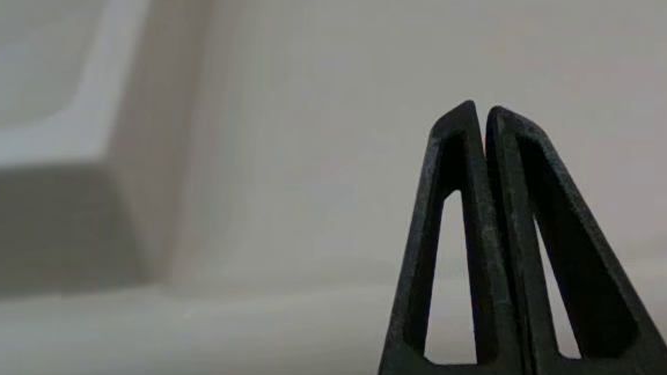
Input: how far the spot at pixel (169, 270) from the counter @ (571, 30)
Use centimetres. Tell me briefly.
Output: Approximately 20.4 centimetres.
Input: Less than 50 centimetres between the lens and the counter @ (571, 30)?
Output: Yes.
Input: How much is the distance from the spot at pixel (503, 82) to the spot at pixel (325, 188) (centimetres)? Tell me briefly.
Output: That's roughly 9.1 centimetres.
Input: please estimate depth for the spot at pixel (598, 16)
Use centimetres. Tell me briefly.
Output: 33.2 centimetres from the camera.
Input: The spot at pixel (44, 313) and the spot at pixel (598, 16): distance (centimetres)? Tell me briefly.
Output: Best guess: 25.7 centimetres.
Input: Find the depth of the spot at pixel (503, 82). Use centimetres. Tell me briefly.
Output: It's about 30.1 centimetres away.
